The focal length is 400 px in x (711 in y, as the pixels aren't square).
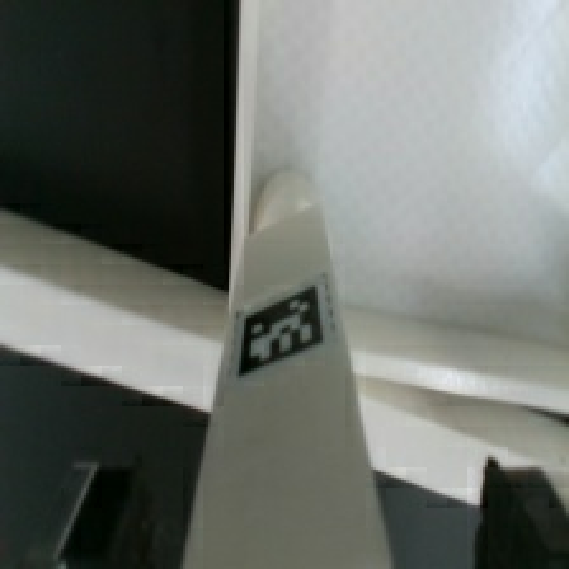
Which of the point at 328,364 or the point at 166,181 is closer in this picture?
the point at 328,364

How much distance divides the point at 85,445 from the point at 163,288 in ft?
0.24

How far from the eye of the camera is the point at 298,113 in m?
0.18

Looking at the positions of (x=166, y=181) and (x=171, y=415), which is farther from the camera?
(x=171, y=415)

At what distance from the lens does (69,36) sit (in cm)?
16.7

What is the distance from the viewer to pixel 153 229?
0.614 ft

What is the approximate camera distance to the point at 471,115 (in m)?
0.18

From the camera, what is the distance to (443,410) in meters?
0.19

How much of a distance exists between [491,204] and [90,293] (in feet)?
0.60

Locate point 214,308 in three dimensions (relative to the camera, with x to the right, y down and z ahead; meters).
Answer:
(-0.035, 0.008, 0.188)

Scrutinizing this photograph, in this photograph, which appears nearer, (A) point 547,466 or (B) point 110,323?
(B) point 110,323

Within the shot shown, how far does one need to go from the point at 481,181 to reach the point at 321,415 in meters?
0.14

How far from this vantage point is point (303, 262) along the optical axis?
0.11 metres

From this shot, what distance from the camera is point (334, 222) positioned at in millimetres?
190

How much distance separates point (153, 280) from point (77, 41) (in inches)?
2.52

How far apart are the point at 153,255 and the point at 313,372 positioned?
12.5cm

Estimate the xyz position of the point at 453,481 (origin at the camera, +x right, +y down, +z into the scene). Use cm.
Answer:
(7.9, 5.4, 19.4)

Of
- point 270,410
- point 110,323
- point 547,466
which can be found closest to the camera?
point 270,410

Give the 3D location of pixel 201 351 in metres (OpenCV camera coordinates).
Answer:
(-0.037, 0.017, 0.173)

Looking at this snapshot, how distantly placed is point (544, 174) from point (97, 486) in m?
0.20

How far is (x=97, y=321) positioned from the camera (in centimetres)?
16.6

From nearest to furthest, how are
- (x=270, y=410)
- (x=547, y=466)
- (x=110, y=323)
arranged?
1. (x=270, y=410)
2. (x=110, y=323)
3. (x=547, y=466)

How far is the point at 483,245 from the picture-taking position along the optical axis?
196 millimetres
